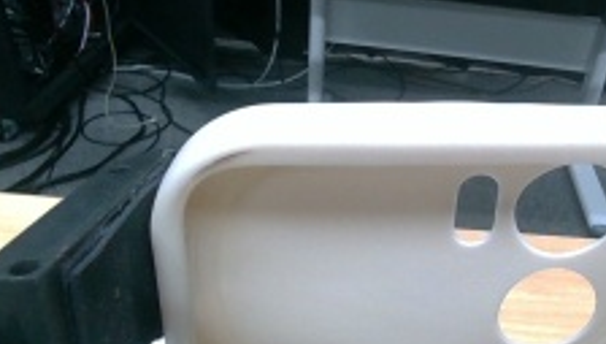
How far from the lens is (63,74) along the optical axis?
1.735 metres

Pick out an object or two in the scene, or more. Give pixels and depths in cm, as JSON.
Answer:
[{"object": "cream phone case", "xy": [434, 296], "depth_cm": 8.8}]

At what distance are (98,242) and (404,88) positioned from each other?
1.858m

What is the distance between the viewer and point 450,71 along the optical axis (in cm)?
197.7

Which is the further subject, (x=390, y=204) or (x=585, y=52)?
(x=585, y=52)

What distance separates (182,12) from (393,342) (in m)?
1.692

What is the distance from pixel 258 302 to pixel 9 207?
0.317 m

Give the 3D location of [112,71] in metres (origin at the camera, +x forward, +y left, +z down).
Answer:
(1.927, 0.581, -0.312)

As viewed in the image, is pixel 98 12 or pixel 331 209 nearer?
pixel 331 209

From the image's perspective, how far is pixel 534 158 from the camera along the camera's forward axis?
0.074 meters

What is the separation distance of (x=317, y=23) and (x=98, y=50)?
29.19 inches

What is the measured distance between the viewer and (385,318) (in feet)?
0.294

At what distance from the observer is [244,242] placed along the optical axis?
0.274ft

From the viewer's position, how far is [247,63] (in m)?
1.946

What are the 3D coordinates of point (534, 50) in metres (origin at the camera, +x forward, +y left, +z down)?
(1.529, -0.631, -0.333)

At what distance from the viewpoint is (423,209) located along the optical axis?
81 mm

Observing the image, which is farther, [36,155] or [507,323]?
[36,155]

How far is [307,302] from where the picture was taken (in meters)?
0.088
